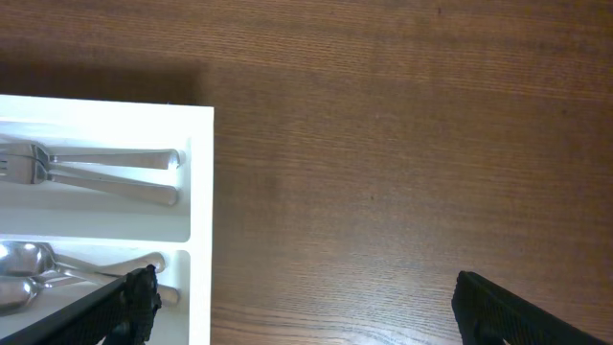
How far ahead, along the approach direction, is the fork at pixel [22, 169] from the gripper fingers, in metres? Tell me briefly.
Roughly 0.201 m ahead of the tips.

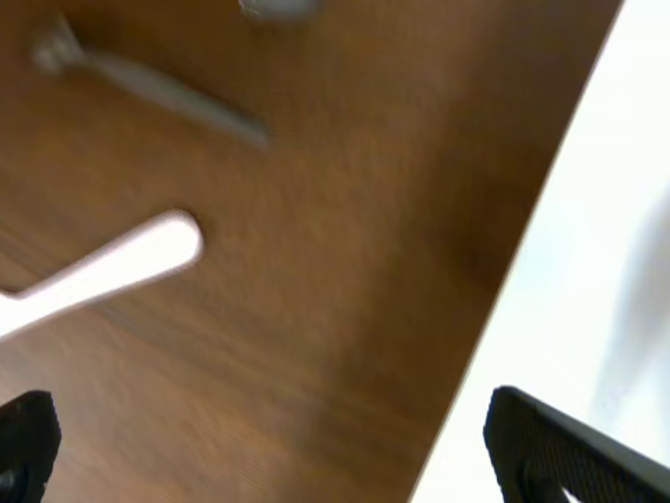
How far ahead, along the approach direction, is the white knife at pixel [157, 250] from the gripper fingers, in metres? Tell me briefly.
Roughly 0.122 m ahead of the tips.

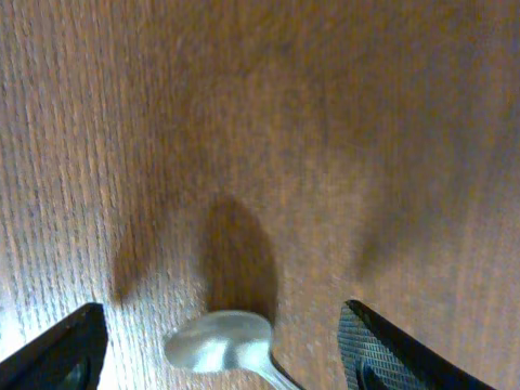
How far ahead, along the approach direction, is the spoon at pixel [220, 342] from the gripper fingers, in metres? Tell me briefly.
Roughly 0.007 m ahead of the tips.

